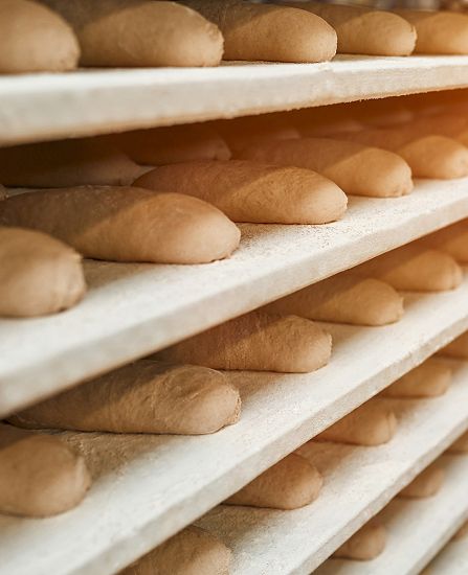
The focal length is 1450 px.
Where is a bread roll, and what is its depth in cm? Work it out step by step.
Position in the image: (140, 403)
Endpoints: (8, 419), (239, 396)
Span in pixels = sqrt((239 - 8)^2 + (419 - 396)^2) = 232 px
Actual span ≈ 23.0 cm
Distance from the camera = focal length * actual span / span in pixels = 1450 * 23.0 / 232 = 143.8 cm
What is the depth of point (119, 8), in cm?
141.8
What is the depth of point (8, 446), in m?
1.339
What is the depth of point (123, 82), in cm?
119.1
